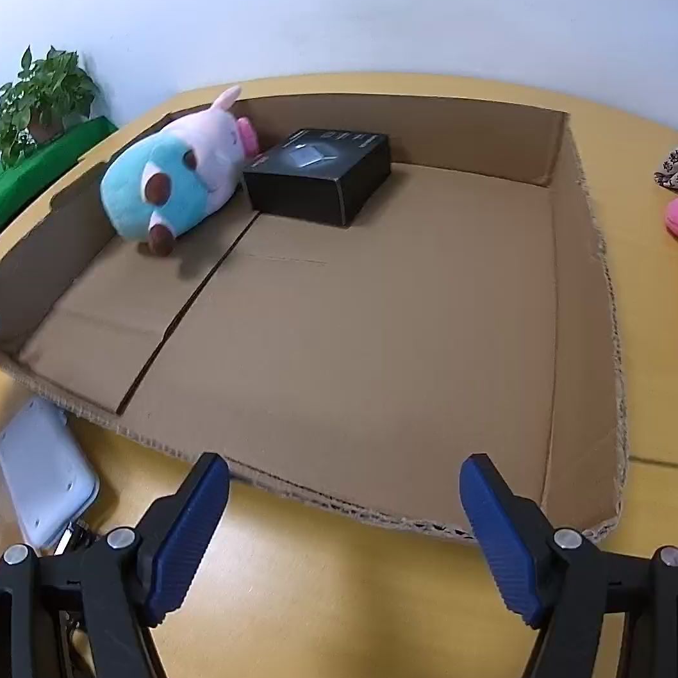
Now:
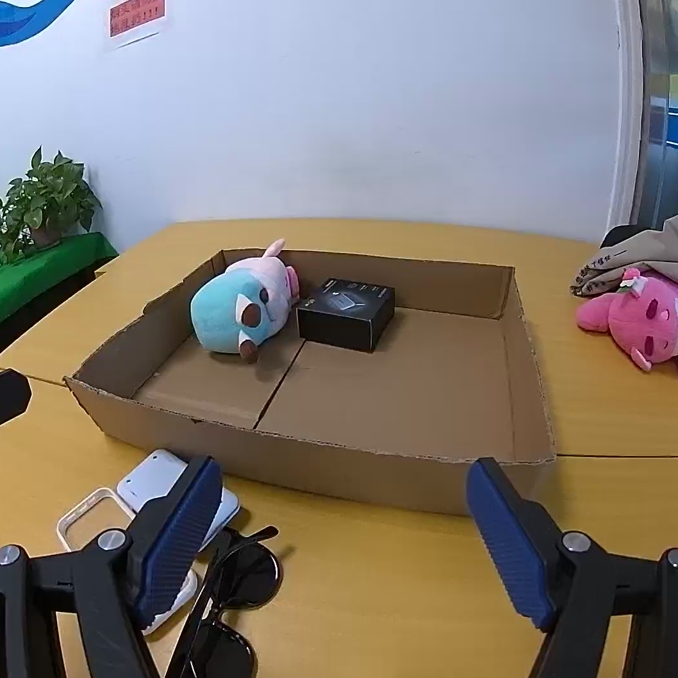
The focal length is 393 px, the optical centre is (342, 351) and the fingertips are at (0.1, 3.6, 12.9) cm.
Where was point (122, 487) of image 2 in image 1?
out of view
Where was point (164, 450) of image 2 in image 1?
[41, 397]
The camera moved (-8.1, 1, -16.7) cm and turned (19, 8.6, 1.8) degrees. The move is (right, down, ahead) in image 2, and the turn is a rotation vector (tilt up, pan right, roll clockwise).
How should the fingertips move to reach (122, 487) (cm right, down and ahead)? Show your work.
Same point in image 1: out of view, so can't triangulate
Depth by eye ≈ 28.9 cm
Right of the camera ≈ -19.1 cm
Down from the camera ≈ 11.8 cm
From the fingertips = (right, down, depth) - fingertips = (-19.1, 11.8, 28.9) - (0.1, 3.6, 12.9) = (-19.2, 8.2, 16.0) cm
Between the fingers? no
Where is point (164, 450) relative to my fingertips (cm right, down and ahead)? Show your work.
Same point in image 1: (41, 397)
Lens distortion: too large to triangulate
Depth by eye ≈ 33.2 cm
Right of the camera ≈ -16.6 cm
Down from the camera ≈ 9.2 cm
From the fingertips = (right, down, depth) - fingertips = (-16.6, 9.2, 33.2) - (0.1, 3.6, 12.9) = (-16.7, 5.6, 20.3) cm
Between the fingers? no
